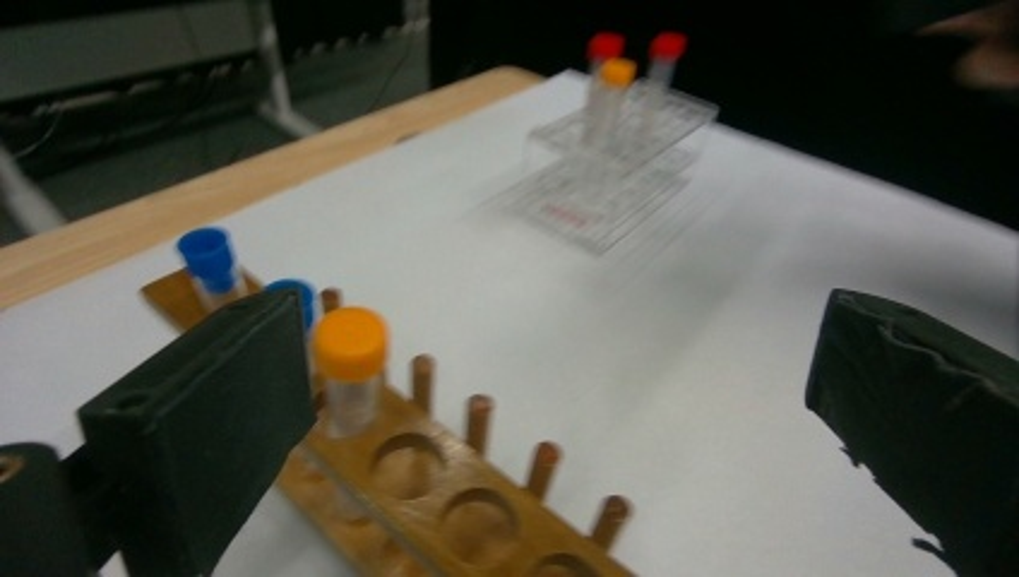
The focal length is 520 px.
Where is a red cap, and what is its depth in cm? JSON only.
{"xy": [669, 42], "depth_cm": 39.0}
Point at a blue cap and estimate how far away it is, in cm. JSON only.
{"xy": [203, 246], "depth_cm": 17.9}
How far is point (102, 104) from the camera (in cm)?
174.5
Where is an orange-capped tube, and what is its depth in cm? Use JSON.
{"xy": [352, 340], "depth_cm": 14.7}
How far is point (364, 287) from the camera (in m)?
0.344
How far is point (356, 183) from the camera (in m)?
0.434
